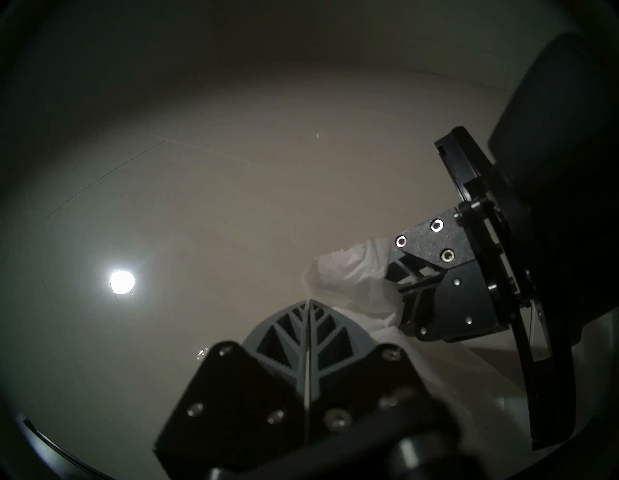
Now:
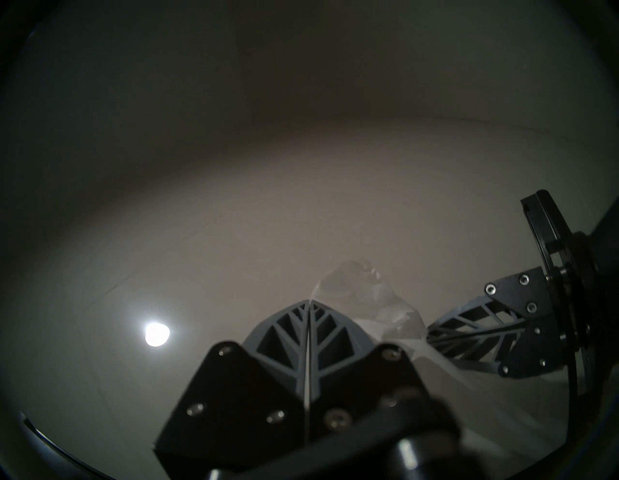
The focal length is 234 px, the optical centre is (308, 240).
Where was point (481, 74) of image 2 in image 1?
[443, 29]
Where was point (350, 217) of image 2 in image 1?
[274, 142]
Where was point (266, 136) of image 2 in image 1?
[224, 78]
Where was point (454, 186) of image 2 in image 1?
[380, 121]
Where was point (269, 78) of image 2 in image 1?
[235, 22]
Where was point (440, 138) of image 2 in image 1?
[389, 85]
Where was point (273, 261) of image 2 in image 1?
[195, 175]
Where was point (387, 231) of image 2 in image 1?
[302, 152]
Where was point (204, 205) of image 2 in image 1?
[148, 136]
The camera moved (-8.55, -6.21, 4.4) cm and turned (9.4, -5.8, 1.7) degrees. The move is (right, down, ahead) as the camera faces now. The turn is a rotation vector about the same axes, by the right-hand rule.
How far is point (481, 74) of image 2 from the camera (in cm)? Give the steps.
Match in image 1: (443, 29)
Lens distortion: too large to triangulate
Estimated depth ≈ 67.5 cm
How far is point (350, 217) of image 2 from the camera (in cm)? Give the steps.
Match in image 1: (274, 142)
Lens distortion: small
Without the rotation = (274, 142) rotated by (-9.4, 5.8, -1.7) degrees = (297, 186)
Shift in x = 297 - 350 = -53 px
Pixels from centre = 297 - 308 = -11 px
Depth = (focal length · move right - pixels from centre · move ahead) / shift = (234 · (-8.55) - (-11) · 4.4) / (-53) = (-2000.7 - (-48.4)) / (-53) = -1952.3 / (-53) = 36.8 cm
